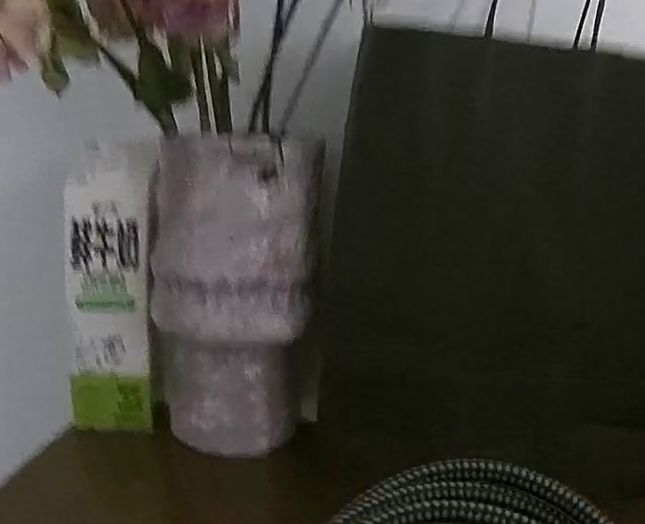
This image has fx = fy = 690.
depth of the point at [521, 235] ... 44.9 cm
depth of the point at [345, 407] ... 49.4 cm
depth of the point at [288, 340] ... 51.3 cm
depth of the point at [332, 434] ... 50.0 cm
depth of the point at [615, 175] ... 42.6 cm
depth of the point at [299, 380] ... 55.5 cm
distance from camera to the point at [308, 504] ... 46.1 cm
